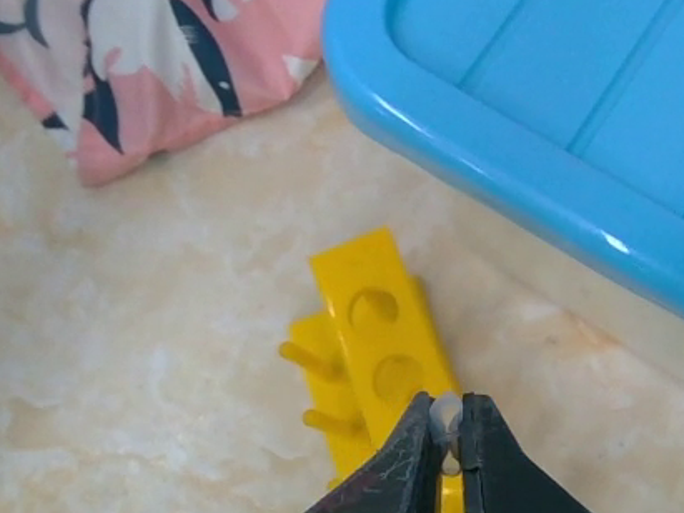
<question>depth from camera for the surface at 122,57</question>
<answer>About 44.2 cm</answer>
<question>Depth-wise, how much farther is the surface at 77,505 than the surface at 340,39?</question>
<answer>About 17.0 cm</answer>
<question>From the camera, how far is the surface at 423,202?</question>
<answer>About 42.1 cm</answer>
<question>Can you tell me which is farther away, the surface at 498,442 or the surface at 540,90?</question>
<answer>The surface at 540,90</answer>
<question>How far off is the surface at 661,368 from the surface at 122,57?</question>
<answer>About 34.7 cm</answer>
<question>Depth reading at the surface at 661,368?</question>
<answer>About 36.1 cm</answer>
